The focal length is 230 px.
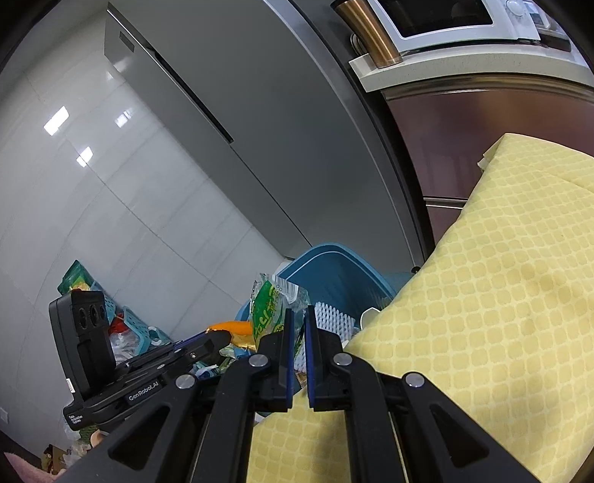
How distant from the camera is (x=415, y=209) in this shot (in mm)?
656

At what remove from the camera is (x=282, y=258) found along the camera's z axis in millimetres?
1541

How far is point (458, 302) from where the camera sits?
118 millimetres

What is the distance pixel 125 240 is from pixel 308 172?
943 mm

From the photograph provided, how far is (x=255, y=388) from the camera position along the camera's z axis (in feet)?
0.218

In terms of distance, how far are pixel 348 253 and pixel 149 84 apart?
1.083 m

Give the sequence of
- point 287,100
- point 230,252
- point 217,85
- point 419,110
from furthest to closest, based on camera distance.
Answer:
point 230,252
point 217,85
point 287,100
point 419,110

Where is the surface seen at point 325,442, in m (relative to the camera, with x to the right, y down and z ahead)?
(0.017, 0.122, 0.102)

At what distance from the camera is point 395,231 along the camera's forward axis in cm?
64.6

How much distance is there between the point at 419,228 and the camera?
687 mm

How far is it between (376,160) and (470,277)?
44.1 centimetres

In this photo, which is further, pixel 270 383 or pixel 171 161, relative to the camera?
pixel 171 161

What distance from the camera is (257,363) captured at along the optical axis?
7.4cm

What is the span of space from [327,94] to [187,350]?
49.6 cm

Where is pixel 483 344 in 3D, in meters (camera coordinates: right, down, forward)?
(0.107, 0.056, 0.092)

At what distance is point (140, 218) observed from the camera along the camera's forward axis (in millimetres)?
973

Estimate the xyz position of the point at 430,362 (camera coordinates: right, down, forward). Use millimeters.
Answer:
(78, 68, 106)

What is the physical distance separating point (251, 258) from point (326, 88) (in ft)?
3.709

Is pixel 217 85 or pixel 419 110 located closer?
pixel 419 110

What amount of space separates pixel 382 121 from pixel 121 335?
1.263m

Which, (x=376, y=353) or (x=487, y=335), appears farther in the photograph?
(x=376, y=353)

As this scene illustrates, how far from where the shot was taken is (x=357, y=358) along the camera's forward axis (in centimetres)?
7.5

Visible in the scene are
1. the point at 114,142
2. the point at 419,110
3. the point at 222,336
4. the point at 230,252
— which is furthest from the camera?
the point at 230,252
